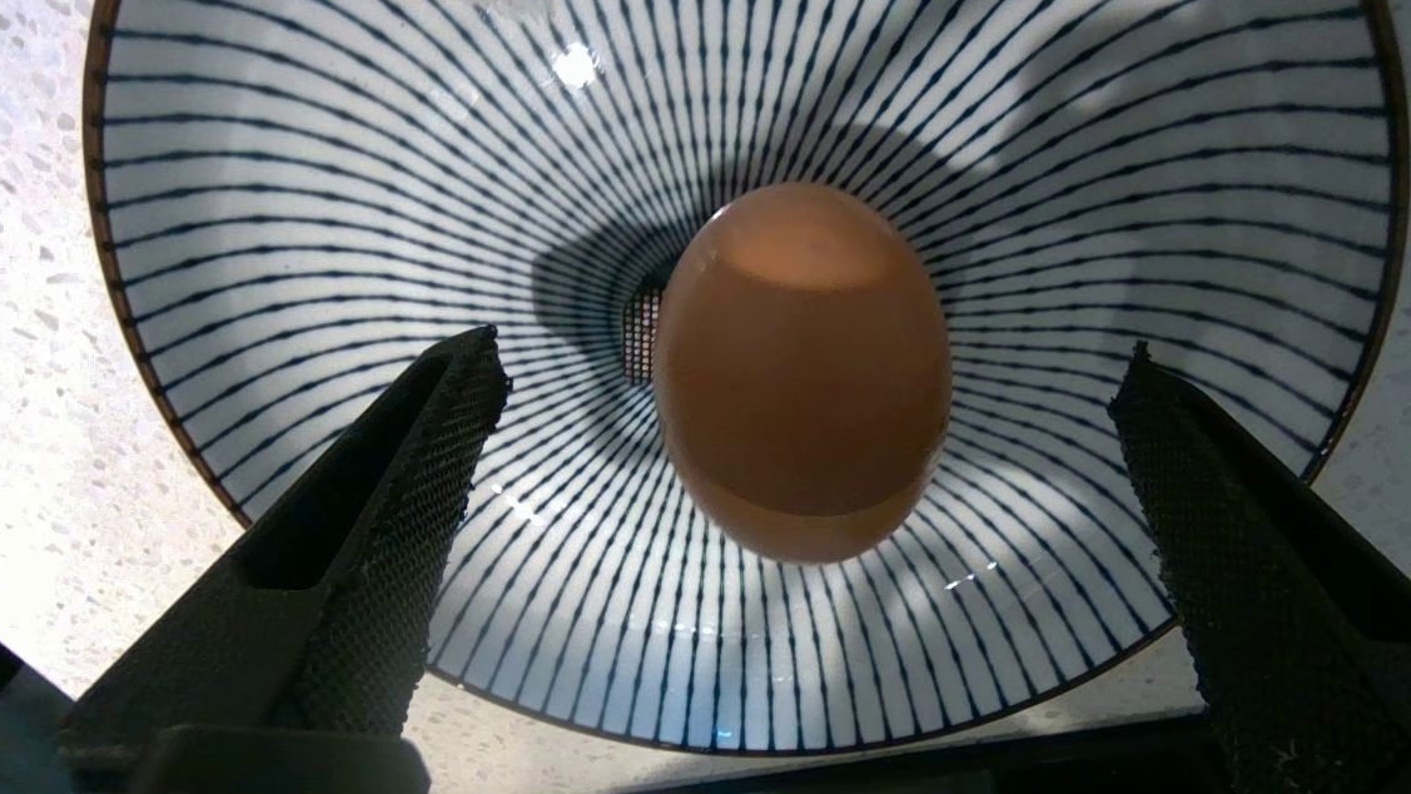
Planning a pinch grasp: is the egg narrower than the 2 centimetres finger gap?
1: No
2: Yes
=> 1
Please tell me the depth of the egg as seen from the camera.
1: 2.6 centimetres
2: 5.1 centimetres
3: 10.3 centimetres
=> 3
